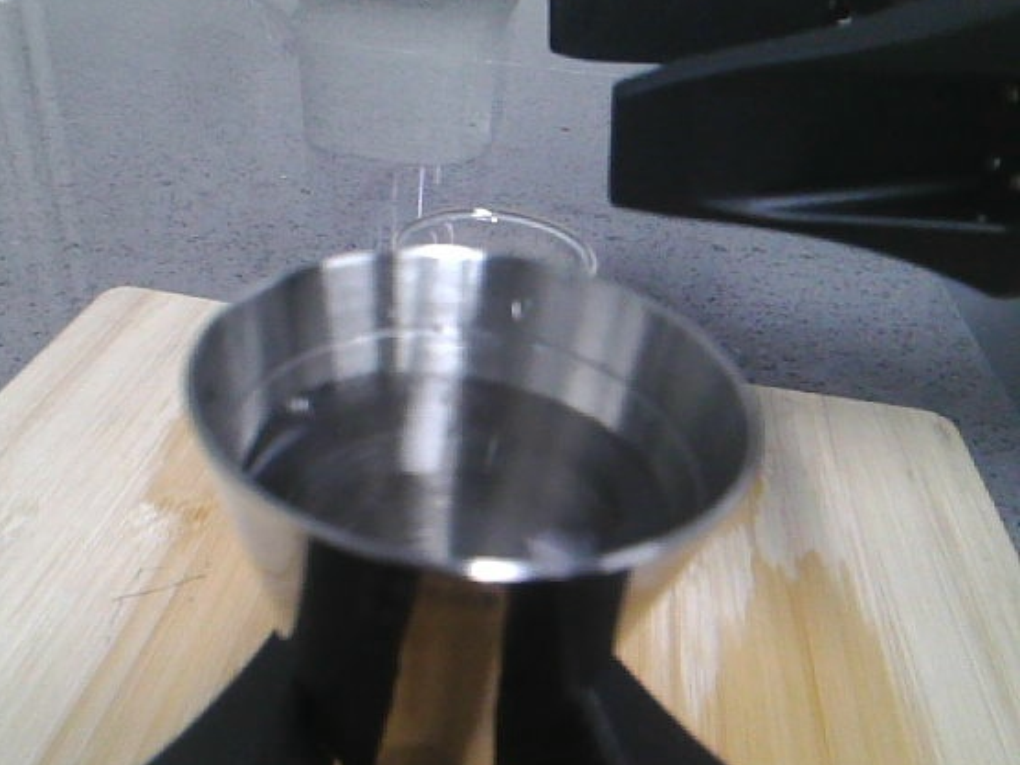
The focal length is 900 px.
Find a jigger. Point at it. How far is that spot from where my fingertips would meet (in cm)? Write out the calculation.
Where the fingertips would meet: pixel (430, 655), depth ≈ 11.6 cm
Jigger: pixel (466, 444), depth ≈ 9.9 cm
Ahead = object depth - fingertip depth = 9.9 - 11.6 = -1.7 cm
Right of the fingertips ≈ 0.4 cm
Down from the fingertips ≈ -2.8 cm
Total distance = √(ahead² + right² + down²) = √((-1.7)² + 0.4² + (-2.8)²) = 3.3 cm
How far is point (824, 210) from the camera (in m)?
0.160
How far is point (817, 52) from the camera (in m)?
0.146
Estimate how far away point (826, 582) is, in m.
0.221
